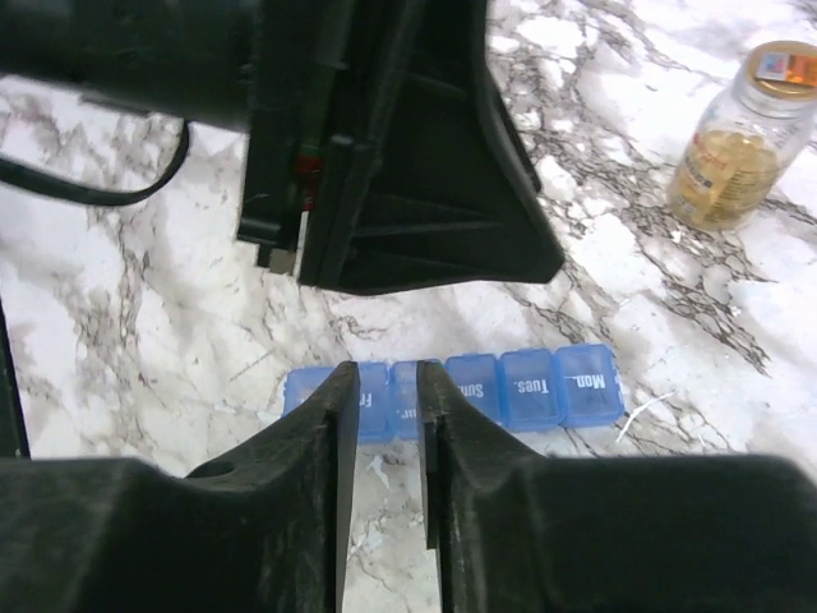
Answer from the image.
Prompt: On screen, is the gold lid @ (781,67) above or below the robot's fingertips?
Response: above

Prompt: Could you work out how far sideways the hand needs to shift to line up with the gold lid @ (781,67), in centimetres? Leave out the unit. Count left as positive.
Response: -17.9

